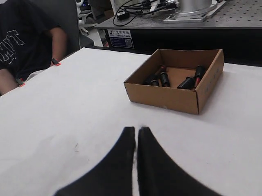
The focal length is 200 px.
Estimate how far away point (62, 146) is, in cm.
36.7
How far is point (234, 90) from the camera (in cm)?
37.5
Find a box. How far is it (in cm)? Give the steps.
Position in the image: (164, 97)
Opposite edges: (124, 81), (217, 81)
Size in pixels = 217 - 124 = 93 px
True size ~ 18.3 cm
Depth = focal length * true size / size in pixels = 200 * 18.3 / 93 = 39.4 cm
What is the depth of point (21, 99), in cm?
56.4
